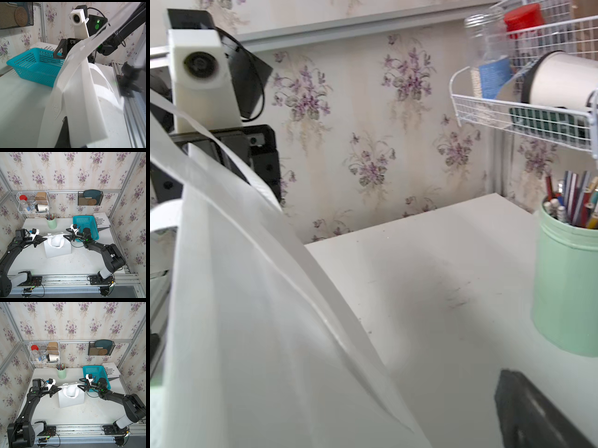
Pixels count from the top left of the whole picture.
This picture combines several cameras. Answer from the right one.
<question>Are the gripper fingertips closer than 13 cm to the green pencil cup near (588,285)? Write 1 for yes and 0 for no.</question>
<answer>0</answer>
